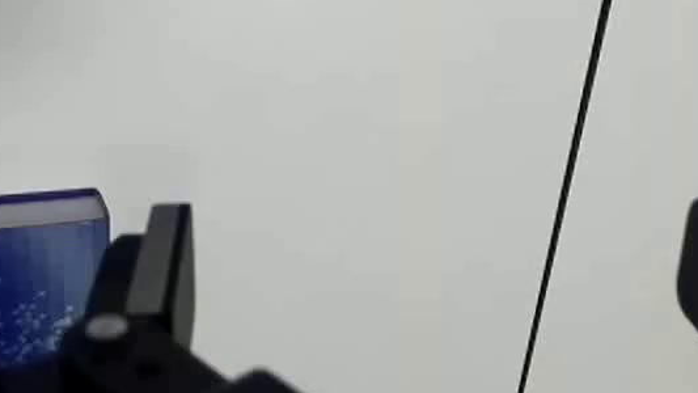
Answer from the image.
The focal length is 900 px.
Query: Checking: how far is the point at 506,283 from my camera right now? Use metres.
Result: approx. 0.634 metres
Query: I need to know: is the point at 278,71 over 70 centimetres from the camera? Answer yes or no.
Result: no
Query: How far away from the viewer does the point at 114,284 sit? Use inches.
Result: approx. 5.0 inches
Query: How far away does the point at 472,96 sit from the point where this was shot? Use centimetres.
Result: approx. 54.8 centimetres
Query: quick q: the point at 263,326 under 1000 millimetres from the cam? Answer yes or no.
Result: yes
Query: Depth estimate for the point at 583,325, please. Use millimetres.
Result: approx. 682 millimetres
